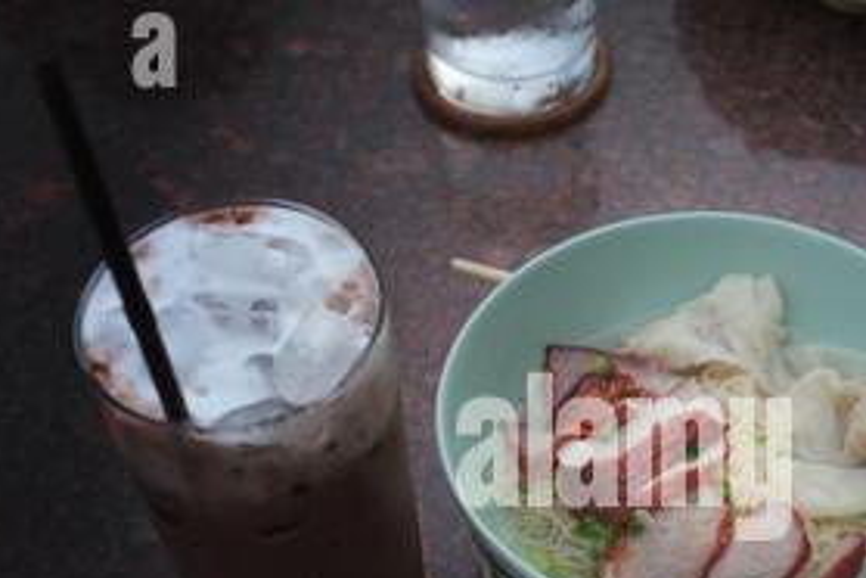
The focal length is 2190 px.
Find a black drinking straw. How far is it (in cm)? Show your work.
Location: (110, 237)
Edge pixels: (45, 63), (181, 421)
Apparent size = sqrt((181 - 45)^2 + (421 - 63)^2) = 383 px
Actual size ≈ 9.0 cm
Depth = focal length * actual size / apparent size = 2190 * 9.0 / 383 = 51.5 cm
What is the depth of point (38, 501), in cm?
72.1
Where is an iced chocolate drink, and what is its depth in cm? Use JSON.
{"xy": [277, 458], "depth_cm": 56.7}
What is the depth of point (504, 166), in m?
0.82
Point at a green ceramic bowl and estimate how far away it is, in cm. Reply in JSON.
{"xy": [814, 315], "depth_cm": 73.1}
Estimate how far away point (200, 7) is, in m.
0.88
